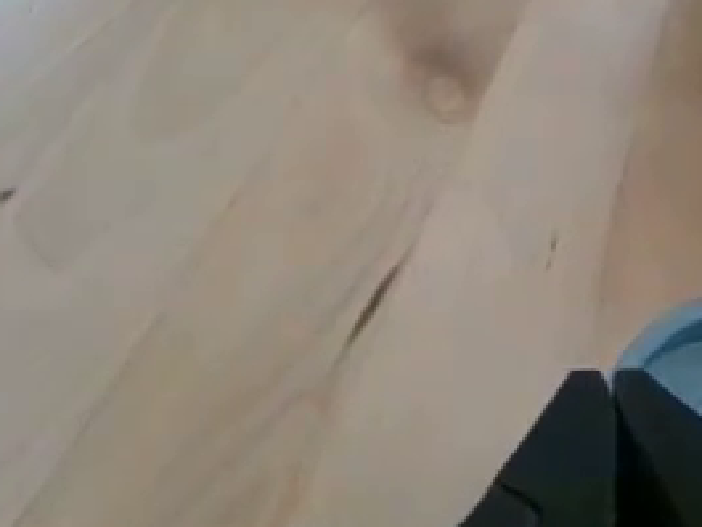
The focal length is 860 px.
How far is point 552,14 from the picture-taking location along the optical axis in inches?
11.34

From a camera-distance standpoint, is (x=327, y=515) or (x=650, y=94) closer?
(x=327, y=515)

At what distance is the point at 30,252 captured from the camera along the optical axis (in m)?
0.21

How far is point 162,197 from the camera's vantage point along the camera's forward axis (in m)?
0.23

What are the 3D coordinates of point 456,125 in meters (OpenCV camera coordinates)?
(0.031, -0.040, 0.252)

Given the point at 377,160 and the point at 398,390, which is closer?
the point at 398,390

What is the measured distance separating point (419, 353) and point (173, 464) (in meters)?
0.06

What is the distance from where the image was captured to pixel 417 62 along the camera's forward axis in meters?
0.27

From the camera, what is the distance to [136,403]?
194mm

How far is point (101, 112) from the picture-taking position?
0.24 meters

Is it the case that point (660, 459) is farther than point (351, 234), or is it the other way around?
point (351, 234)

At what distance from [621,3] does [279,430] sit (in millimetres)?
200

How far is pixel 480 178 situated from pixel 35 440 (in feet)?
0.41

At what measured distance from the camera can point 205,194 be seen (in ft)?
0.75

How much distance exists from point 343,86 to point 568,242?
8.0 cm

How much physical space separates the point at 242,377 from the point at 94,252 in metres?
0.05

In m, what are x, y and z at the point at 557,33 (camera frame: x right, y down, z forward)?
(0.069, -0.078, 0.282)

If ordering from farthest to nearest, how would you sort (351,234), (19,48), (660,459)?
(19,48)
(351,234)
(660,459)

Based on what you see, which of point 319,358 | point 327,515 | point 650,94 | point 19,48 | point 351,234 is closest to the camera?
point 327,515

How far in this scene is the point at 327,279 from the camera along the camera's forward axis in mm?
217

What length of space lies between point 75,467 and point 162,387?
0.02 m

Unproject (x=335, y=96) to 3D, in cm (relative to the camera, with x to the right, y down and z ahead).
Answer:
(-0.3, -4.8, 25.3)

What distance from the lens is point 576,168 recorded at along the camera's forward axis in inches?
9.75
